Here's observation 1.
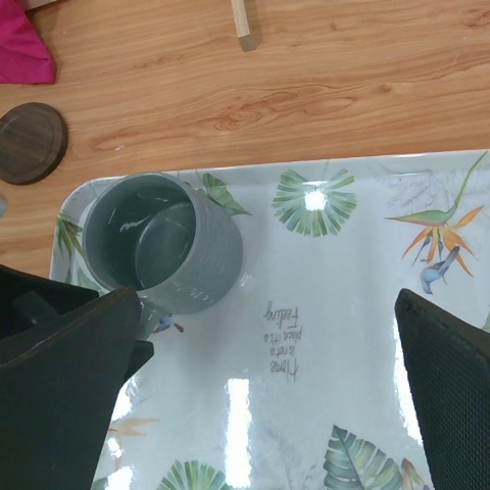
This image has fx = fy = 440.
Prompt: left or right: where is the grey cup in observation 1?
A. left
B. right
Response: A.

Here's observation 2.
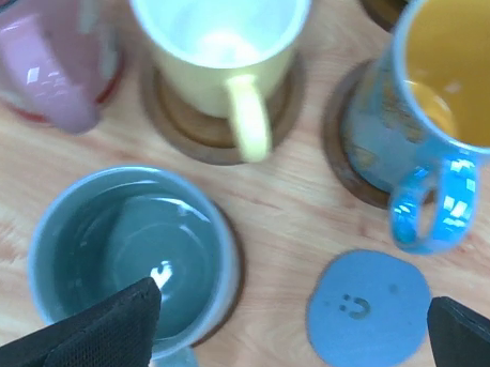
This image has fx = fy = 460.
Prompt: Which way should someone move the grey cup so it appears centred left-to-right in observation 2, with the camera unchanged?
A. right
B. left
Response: A.

